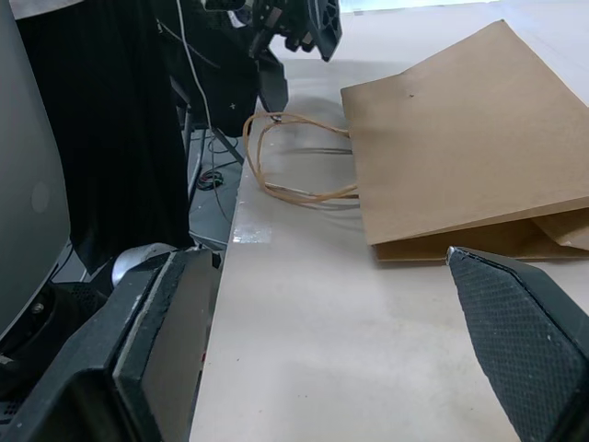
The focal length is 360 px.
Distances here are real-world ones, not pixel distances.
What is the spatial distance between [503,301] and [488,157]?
177mm

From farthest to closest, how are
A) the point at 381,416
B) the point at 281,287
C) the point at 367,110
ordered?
the point at 367,110 → the point at 281,287 → the point at 381,416

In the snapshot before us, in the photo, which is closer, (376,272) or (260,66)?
(376,272)

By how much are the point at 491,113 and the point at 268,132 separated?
7.79 inches

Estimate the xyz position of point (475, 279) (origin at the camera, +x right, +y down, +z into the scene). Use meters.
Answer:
(0.046, 0.014, 0.089)

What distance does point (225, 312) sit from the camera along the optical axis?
0.700 feet

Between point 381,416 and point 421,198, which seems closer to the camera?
point 381,416

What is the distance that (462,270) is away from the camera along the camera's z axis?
9.7cm

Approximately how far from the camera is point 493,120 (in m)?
0.246

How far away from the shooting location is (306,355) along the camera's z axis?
0.188m

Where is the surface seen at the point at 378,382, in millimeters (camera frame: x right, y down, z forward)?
(42, 77, 174)

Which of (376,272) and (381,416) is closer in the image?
(381,416)

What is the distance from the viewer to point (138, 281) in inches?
2.79

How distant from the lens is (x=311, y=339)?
195 mm

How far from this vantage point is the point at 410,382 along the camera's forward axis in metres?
0.173

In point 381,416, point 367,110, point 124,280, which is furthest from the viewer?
point 367,110

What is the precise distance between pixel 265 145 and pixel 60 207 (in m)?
0.178

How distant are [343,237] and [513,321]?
0.578ft

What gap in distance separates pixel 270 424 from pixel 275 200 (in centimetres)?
16.4

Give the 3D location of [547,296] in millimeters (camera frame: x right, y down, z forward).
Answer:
(49, 14, 68)

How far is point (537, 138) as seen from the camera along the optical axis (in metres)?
0.218

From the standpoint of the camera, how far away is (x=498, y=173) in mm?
212

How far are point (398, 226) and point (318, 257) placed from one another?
55mm
